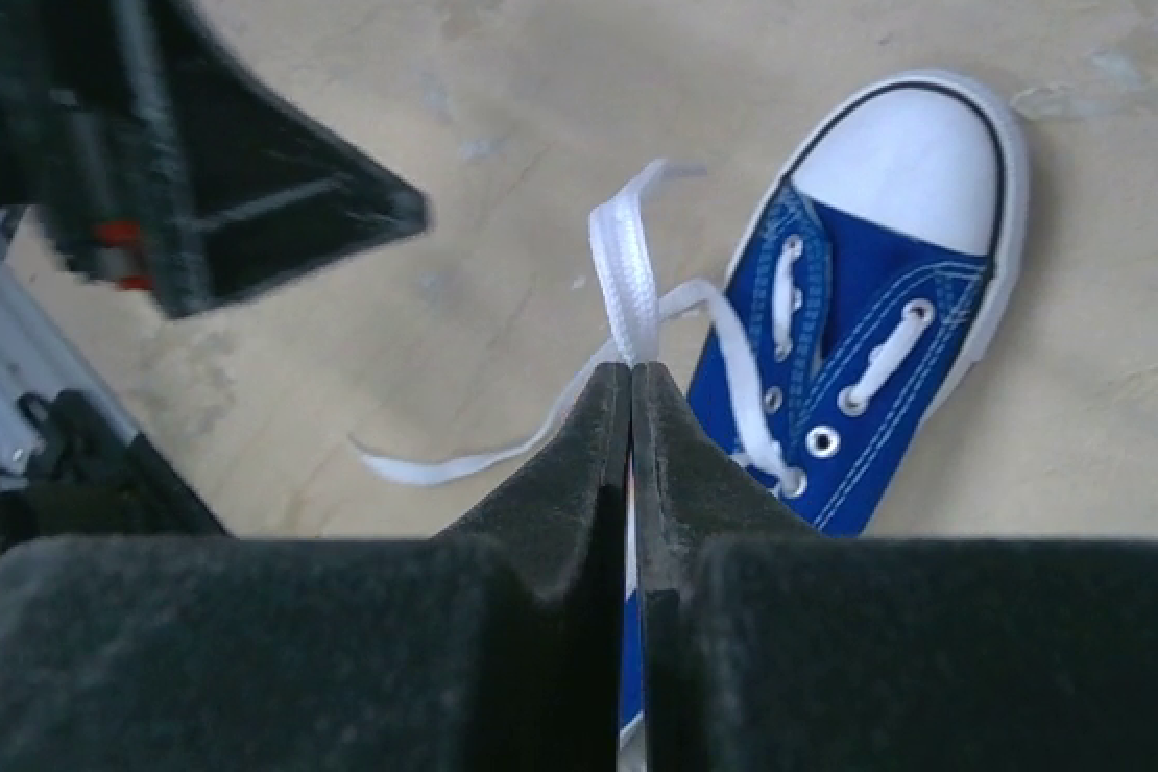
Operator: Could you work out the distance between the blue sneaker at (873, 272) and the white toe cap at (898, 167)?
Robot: Looks like 1.3 inches.
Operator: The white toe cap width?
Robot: Around 2.3 inches, I'd say.
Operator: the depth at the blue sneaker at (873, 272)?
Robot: That's 11.3 inches.
